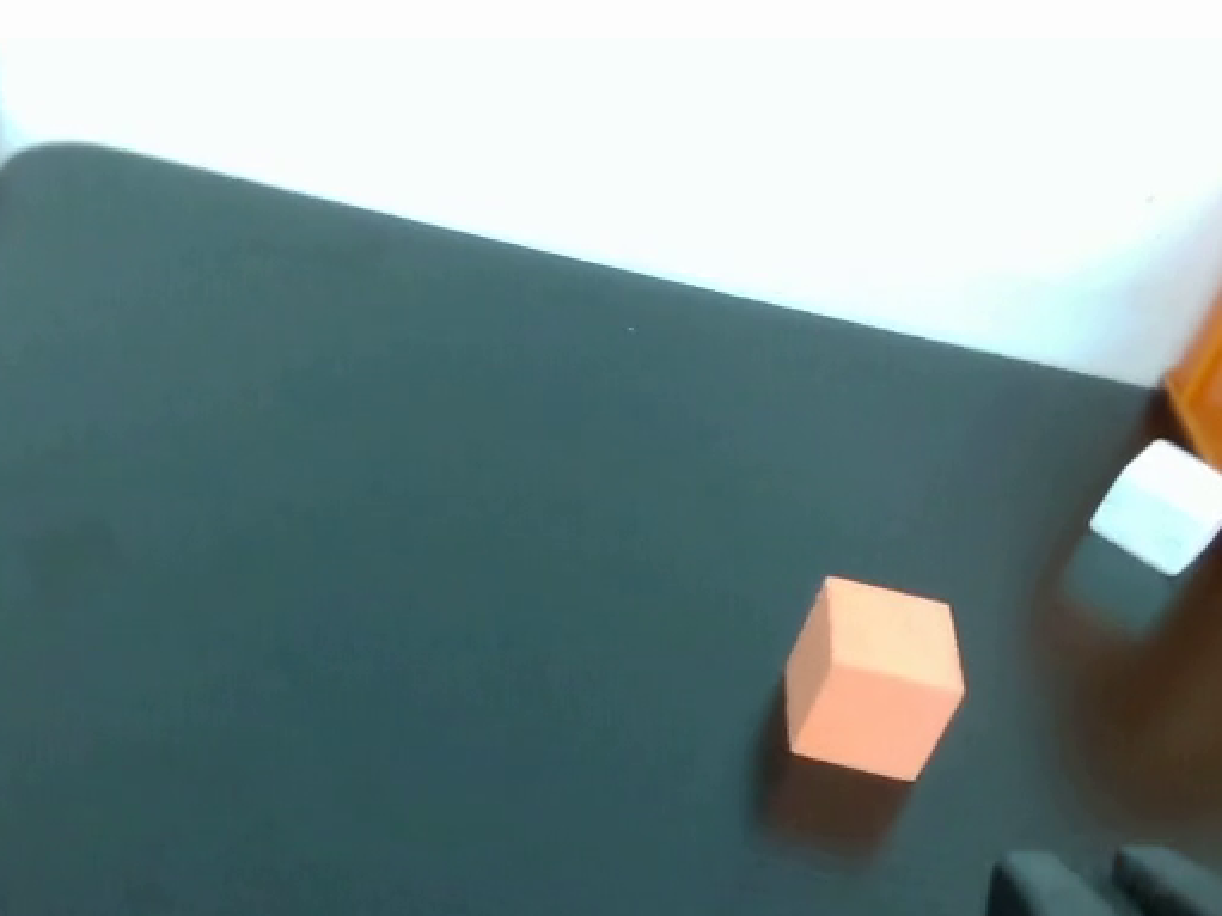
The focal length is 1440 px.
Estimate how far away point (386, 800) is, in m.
0.360
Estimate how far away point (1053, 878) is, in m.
0.104
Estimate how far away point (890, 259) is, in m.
0.603
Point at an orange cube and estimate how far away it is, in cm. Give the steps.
Position in the image: (876, 678)
Opposite edges: (852, 769), (897, 590)
Span in the image = sqrt((897 - 852)**2 + (769 - 590)**2) = 185 px
True span ~ 5.2 cm
Distance from the camera = focal length * true span / span in the image = 1440 * 5.2 / 185 = 40.5 cm
